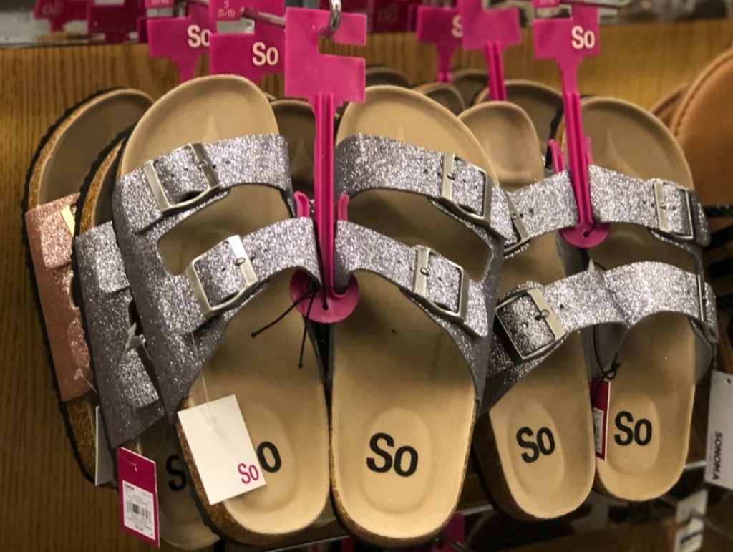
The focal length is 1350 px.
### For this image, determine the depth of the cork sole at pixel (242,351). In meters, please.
0.761m

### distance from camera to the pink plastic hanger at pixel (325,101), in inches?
28.9in

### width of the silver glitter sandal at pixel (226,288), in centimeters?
9.8cm

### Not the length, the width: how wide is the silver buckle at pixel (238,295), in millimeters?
31mm

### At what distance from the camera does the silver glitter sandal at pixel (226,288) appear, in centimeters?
70.2cm

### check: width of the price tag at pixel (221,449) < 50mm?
yep

